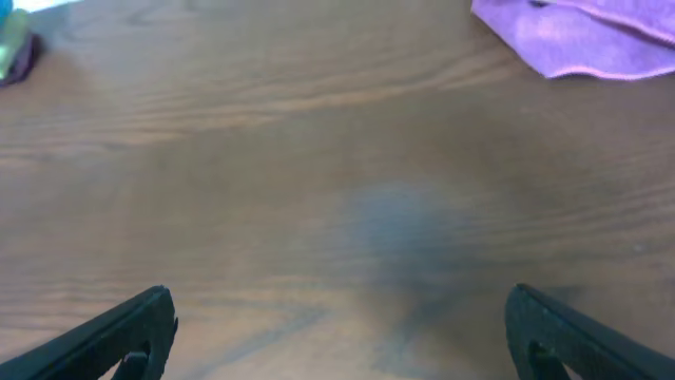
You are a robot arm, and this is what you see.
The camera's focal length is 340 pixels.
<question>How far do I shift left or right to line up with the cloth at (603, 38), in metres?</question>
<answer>right by 0.213</answer>
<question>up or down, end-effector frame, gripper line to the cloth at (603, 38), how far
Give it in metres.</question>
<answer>up by 0.068</answer>
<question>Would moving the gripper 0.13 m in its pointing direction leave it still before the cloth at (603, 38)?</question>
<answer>yes</answer>
